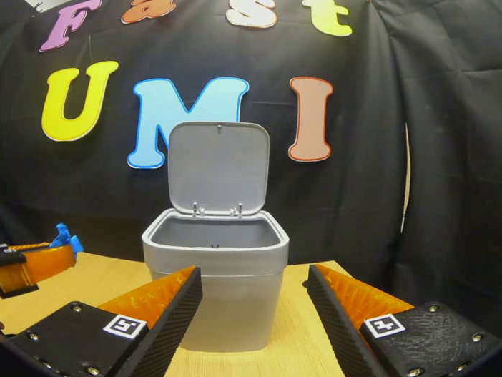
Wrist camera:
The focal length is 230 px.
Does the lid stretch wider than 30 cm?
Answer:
nope
